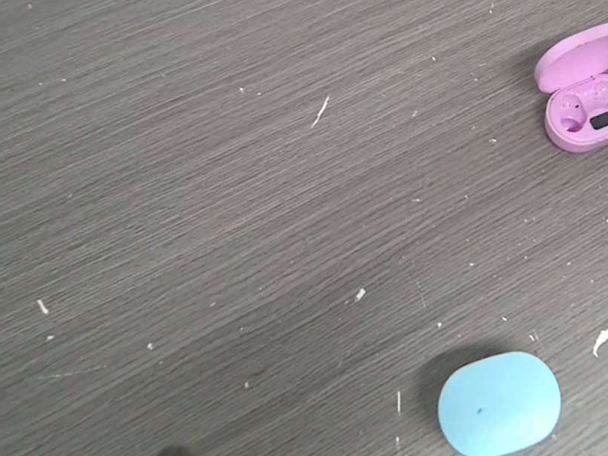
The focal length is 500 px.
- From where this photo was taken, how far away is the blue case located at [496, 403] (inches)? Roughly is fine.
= 9
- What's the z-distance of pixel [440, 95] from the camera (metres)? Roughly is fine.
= 0.32
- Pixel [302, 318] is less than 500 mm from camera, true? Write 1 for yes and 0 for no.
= 1
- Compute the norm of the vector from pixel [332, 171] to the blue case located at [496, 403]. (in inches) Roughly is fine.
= 6
